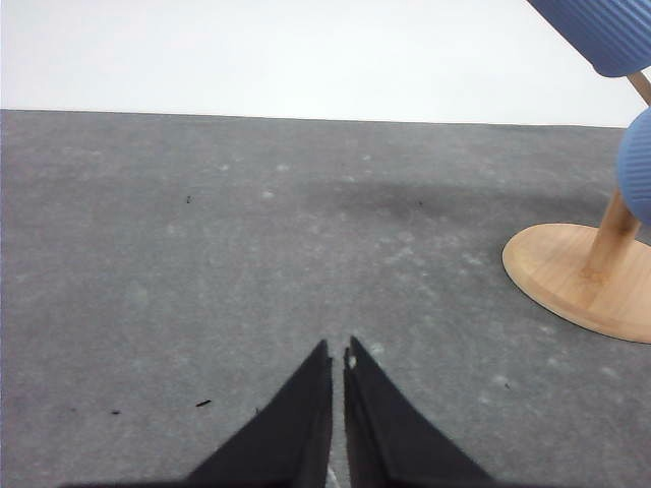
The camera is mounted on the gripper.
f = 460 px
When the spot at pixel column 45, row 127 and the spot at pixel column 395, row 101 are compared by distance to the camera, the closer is the spot at pixel column 45, row 127.
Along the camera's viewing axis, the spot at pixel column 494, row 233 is 443 mm out.
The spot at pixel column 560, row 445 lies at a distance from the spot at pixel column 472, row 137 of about 523 mm.
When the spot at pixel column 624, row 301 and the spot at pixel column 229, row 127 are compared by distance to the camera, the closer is the spot at pixel column 624, row 301.
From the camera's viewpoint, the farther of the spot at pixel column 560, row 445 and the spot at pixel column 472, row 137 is the spot at pixel column 472, row 137.
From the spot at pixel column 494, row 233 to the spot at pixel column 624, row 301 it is 129 mm.
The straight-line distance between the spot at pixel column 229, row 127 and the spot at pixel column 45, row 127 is 229 mm.
